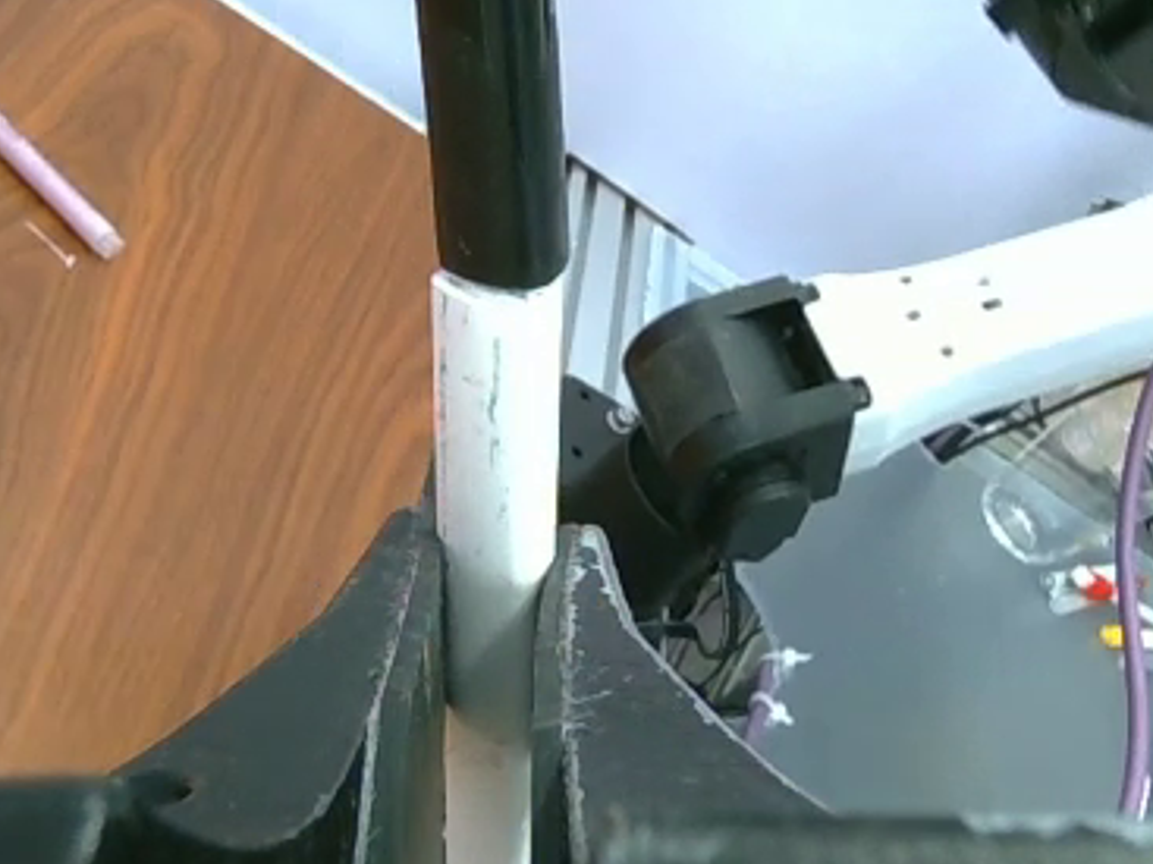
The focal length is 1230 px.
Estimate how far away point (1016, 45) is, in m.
0.681
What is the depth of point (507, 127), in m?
0.107
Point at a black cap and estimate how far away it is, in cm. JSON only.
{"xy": [491, 102], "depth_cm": 10.6}
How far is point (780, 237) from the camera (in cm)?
77.7
